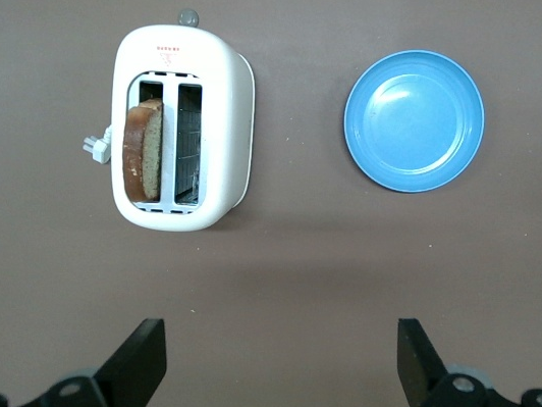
What distance along the pointing axis separates the jaws from the slice near 143,133, in inches?
Answer:
around 8.6 in
What's the vertical misalignment between the gripper heading and the slice near 143,133, seen in the wrist cam, in inches?
Answer:
3.4 in up
Horizontal alignment with the slice near 143,133 requires moving which way, left or right?
Answer:
left
